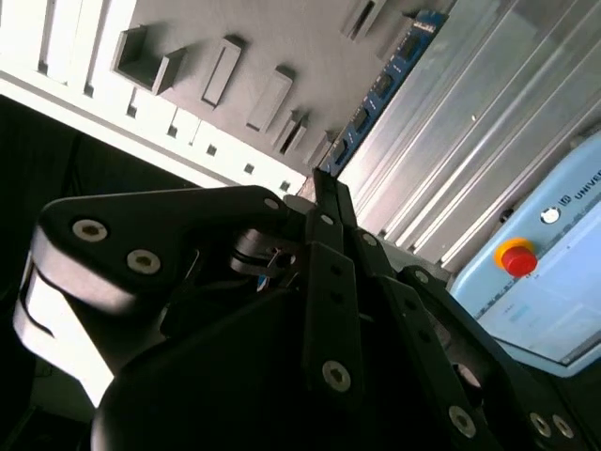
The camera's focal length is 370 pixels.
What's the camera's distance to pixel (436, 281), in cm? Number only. 12.8
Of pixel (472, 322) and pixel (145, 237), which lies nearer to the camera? pixel (145, 237)
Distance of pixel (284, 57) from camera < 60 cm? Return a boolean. true
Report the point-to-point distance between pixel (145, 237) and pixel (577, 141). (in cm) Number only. 37.6
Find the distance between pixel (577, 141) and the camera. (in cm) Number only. 32.2
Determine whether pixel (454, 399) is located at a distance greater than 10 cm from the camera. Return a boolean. false
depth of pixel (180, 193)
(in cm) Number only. 9.9
